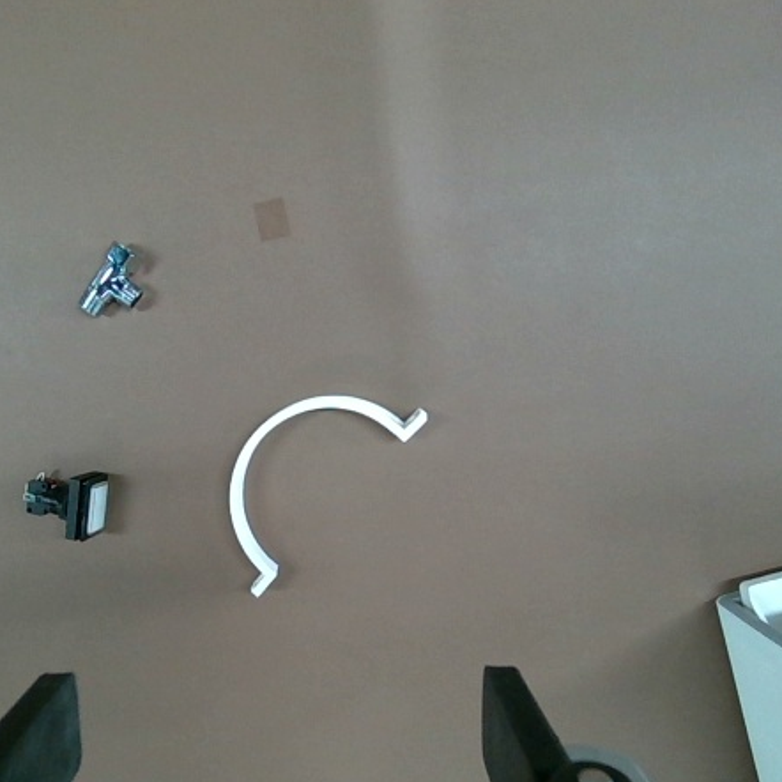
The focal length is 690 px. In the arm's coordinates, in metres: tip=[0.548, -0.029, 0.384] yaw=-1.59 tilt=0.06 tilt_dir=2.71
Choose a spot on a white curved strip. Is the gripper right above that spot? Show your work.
White curved strip: at (252, 444)
Where the gripper would land: (326, 432)
Error right in the picture ≈ -0.059 m
Error up in the picture ≈ -0.008 m
Picture right, in the arm's axes = (cos(yaw), sin(yaw)) = (cos(-1.59), sin(-1.59)) = (-0.019, -1.000)
Picture up, in the arm's axes = (-sin(yaw), cos(yaw)) = (1.000, -0.019)
Move = error right * picture right + error up * picture up = -0.059 * (-0.019, -1.000) + (-0.008) * (1.000, -0.019) = (-0.007, 0.059) m
Target = tip + move = (0.548, -0.029) + (-0.007, 0.059) = (0.541, 0.030) m
Length of the move = sqrt((-0.007)^2 + 0.059^2) = 0.059 m
Lined up (within 0.02 m)? 0.059 >= 0.02, so no
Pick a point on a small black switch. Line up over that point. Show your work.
Small black switch: at (80, 508)
Where the gripper would land: (326, 432)
Error right in the picture ≈ -0.191 m
Error up in the picture ≈ -0.052 m
Picture right, in the arm's axes = (cos(yaw), sin(yaw)) = (cos(-1.59), sin(-1.59)) = (-0.019, -1.000)
Picture up, in the arm's axes = (-sin(yaw), cos(yaw)) = (1.000, -0.019)
Move = error right * picture right + error up * picture up = -0.191 * (-0.019, -1.000) + (-0.052) * (1.000, -0.019) = (-0.048, 0.192) m
Target = tip + move = (0.548, -0.029) + (-0.048, 0.192) = (0.500, 0.163) m
Length of the move = sqrt((-0.048)^2 + 0.192^2) = 0.198 m
Lined up before moving (within 0.02 m)? 0.198 >= 0.02, so no
